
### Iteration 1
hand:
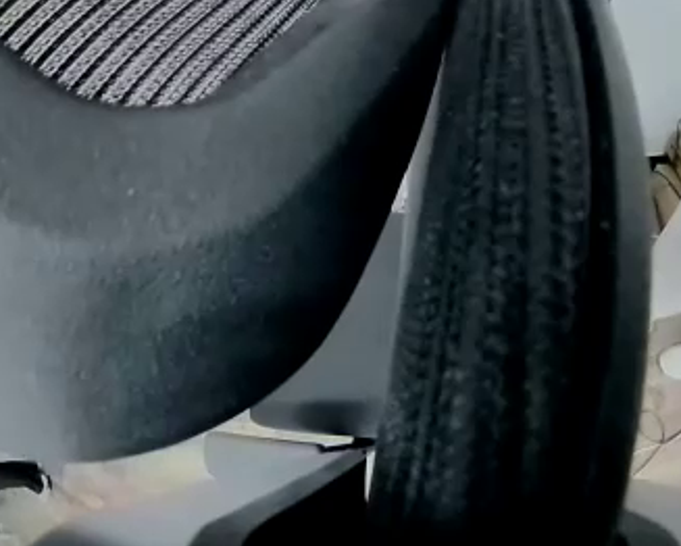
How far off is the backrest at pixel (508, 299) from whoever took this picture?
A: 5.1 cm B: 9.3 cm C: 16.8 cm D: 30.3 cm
A: 5.1 cm
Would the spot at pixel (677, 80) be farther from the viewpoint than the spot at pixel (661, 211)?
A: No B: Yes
A: No
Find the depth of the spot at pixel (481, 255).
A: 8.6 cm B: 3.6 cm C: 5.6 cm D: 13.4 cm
C: 5.6 cm

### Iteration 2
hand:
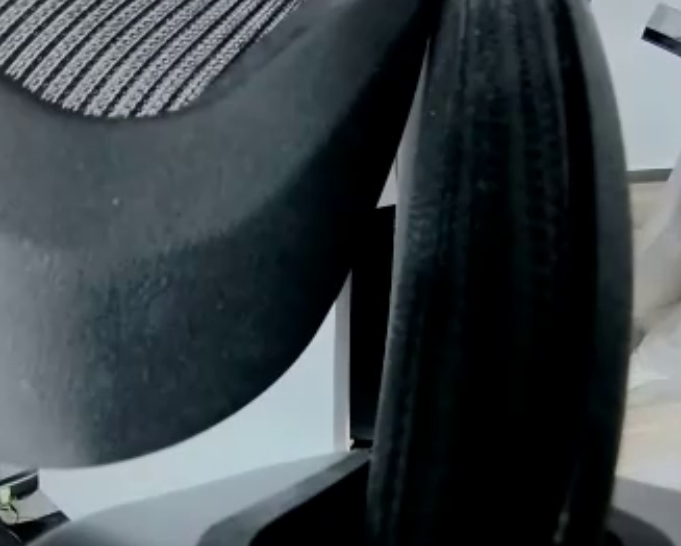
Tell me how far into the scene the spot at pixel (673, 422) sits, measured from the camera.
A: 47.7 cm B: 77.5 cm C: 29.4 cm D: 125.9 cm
A: 47.7 cm
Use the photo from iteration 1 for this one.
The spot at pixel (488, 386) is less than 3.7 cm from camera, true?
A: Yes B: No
B: No
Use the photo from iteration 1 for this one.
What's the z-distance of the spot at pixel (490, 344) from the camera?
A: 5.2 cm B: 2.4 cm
A: 5.2 cm
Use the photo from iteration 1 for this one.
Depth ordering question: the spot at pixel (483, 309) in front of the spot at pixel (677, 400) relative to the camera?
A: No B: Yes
B: Yes
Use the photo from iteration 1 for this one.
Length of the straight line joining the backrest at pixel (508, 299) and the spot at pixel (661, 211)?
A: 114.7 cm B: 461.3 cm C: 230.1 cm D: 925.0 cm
A: 114.7 cm
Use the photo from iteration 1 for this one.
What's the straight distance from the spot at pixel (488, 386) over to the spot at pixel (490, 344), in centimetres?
0.8 cm
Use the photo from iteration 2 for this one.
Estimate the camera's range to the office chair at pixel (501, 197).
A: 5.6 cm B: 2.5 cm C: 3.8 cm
A: 5.6 cm
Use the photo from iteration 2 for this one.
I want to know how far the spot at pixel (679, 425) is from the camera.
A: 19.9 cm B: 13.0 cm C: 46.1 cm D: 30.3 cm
C: 46.1 cm
